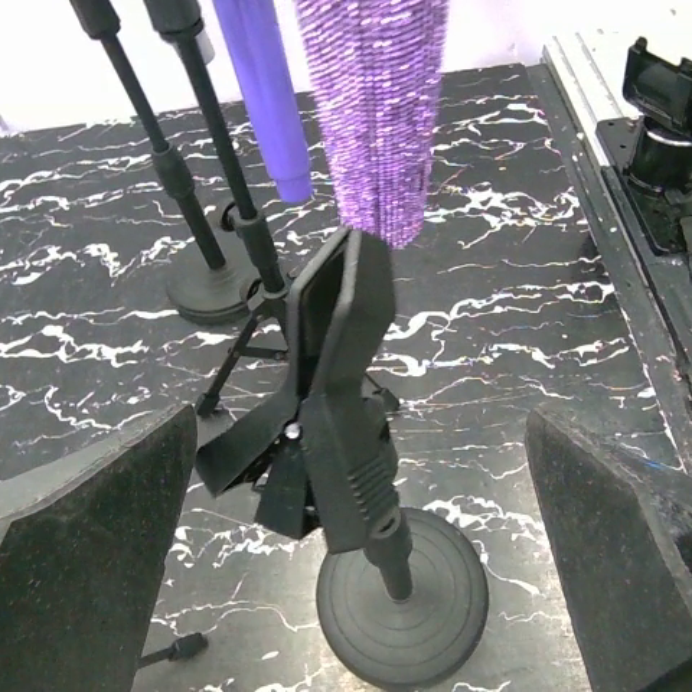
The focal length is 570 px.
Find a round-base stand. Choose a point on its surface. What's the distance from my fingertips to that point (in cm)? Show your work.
Where the fingertips would meet: at (360, 419), depth ≈ 14.9 cm
Round-base stand: at (408, 645), depth ≈ 34.5 cm
Ahead = object depth - fingertip depth = 34.5 - 14.9 = 19.6 cm
Right of the fingertips ≈ 2.7 cm
Down from the fingertips ≈ 16.3 cm
Distance = sqrt(ahead^2 + right^2 + down^2) = sqrt(19.6^2 + 2.7^2 + 16.3^2) = 25.6 cm
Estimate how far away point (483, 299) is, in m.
0.50
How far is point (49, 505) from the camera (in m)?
0.08
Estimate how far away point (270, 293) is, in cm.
39.7
